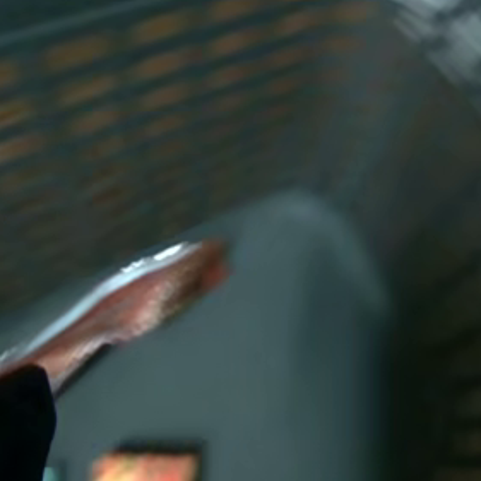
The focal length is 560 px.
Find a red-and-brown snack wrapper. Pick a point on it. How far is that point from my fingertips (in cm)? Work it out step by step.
Where the fingertips would meet: pixel (309, 398), depth ≈ 9.5 cm
Red-and-brown snack wrapper: pixel (134, 303), depth ≈ 37.5 cm
Forward = object depth − fingertip depth = 37.5 − 9.5 = 28.0 cm
Right of the fingertips ≈ -12.1 cm
Down from the fingertips ≈ 3.5 cm
Distance = √(forward² + right² + down²) = √(28.0² + (-12.1)² + 3.5²) = 30.7 cm
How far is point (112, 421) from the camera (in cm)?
34.8
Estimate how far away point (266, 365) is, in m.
0.384
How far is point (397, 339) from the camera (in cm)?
41.1
